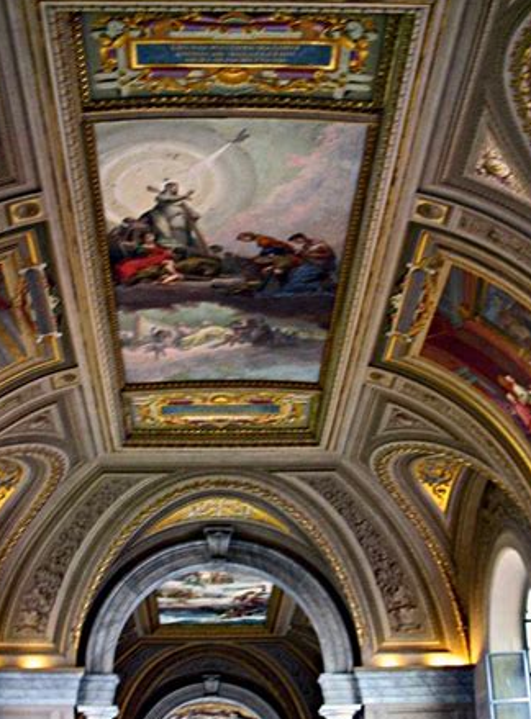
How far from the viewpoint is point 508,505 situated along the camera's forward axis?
15339mm

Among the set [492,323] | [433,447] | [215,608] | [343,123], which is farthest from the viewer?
[215,608]

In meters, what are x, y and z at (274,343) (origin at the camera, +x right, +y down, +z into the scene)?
(0.10, -0.18, 13.81)

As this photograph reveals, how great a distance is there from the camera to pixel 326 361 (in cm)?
1418

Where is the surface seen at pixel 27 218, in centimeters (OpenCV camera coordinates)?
(-208, -123, 1065)

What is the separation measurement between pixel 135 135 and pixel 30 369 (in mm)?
4078

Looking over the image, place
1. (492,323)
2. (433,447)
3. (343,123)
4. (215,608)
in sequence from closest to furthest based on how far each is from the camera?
(343,123) < (492,323) < (433,447) < (215,608)

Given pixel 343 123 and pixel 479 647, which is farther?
pixel 479 647

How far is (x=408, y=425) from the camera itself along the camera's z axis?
49.4 feet

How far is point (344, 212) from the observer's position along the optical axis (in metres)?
11.1

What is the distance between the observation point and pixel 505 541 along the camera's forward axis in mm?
15566

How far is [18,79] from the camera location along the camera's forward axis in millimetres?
9117

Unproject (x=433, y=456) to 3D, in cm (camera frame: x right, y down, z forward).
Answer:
(219, 126, 1613)

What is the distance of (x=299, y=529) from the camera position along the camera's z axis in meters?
17.9

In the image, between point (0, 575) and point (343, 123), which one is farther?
point (0, 575)

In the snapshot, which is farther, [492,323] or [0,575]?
[0,575]

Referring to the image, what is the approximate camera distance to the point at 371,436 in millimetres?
15768

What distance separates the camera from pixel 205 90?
969 cm

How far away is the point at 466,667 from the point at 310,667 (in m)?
10.2

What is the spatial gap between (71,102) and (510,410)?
604 cm

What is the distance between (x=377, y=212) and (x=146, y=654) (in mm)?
17955

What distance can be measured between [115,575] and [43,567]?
1.40m

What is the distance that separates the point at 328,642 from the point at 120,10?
11.6 metres
